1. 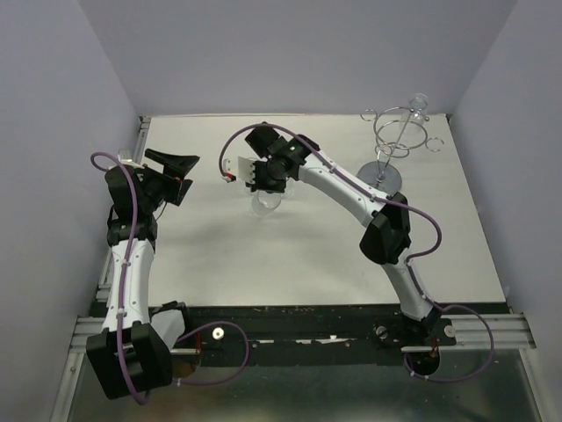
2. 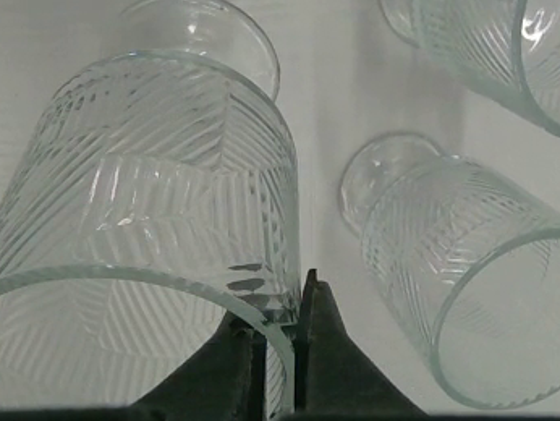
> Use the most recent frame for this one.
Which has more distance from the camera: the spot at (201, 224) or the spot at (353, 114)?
spot at (353, 114)
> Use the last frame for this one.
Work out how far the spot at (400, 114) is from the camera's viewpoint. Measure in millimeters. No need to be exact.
281
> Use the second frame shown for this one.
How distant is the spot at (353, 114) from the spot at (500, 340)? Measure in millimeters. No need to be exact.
114
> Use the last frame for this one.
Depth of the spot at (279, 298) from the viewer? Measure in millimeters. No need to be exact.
122
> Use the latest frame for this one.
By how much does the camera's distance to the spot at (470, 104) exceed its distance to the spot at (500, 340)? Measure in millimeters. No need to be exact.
67
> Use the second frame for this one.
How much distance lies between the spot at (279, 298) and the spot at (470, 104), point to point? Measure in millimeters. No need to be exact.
198
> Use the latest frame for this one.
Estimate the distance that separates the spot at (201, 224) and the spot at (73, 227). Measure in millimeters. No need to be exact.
22
